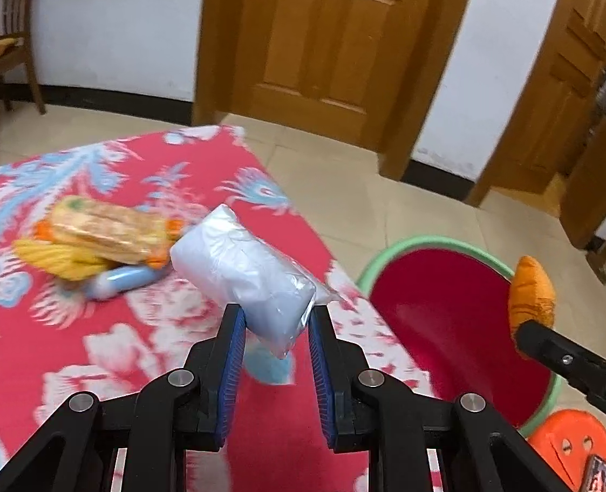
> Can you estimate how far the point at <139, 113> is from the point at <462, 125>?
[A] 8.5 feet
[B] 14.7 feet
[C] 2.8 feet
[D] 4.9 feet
[D]
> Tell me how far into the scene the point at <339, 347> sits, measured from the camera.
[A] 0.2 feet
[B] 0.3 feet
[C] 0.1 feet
[B]
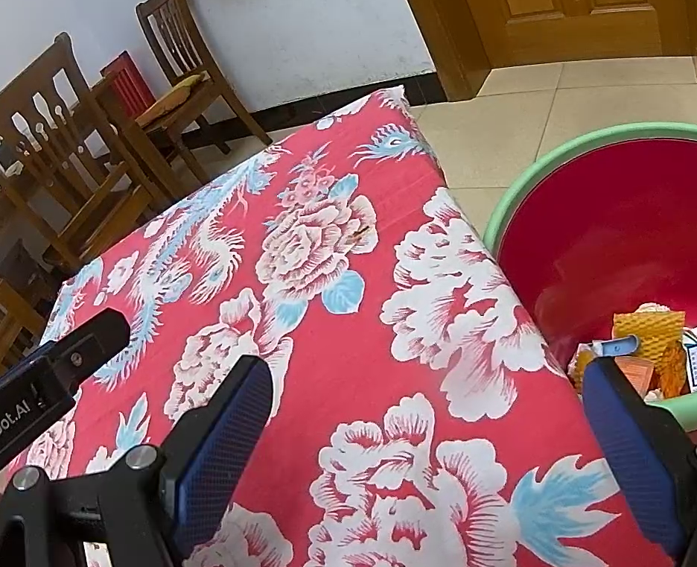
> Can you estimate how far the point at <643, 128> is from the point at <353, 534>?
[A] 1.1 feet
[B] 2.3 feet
[A]
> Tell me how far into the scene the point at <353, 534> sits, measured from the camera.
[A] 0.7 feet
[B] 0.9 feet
[A]
